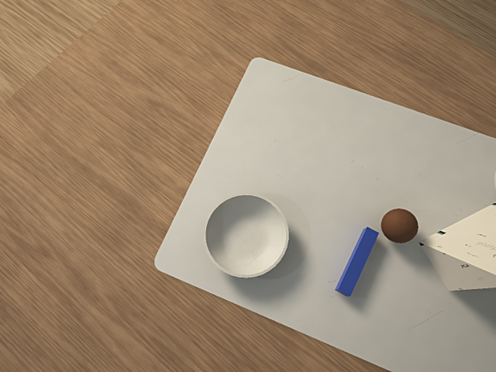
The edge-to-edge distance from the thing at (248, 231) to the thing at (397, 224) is 10.9 centimeters.
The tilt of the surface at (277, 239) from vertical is 46 degrees.
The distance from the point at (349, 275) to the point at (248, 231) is 12.6 centimeters.
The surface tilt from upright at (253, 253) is 88 degrees.
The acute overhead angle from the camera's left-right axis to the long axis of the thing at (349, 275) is 61 degrees.
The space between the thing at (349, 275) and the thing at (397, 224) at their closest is 0.5 centimeters.
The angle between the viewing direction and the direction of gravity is 18 degrees.
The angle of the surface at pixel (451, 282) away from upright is 0 degrees.
